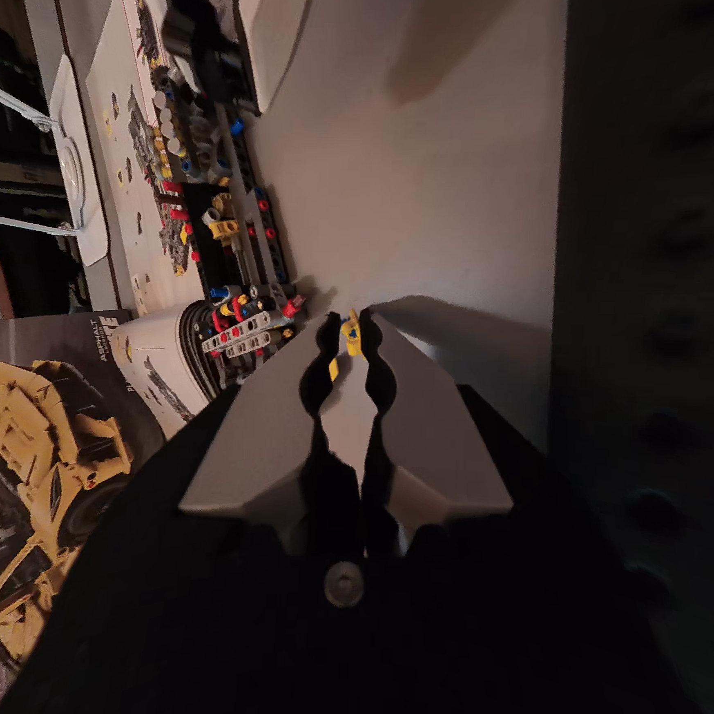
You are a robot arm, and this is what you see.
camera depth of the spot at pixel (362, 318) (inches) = 5.3
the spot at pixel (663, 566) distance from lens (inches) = 3.3
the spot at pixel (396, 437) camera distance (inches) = 3.1
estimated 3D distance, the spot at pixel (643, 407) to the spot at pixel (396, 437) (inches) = 2.3
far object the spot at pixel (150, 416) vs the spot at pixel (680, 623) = spot at pixel (150, 416)
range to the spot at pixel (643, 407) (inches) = 3.2
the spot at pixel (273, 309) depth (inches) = 6.8
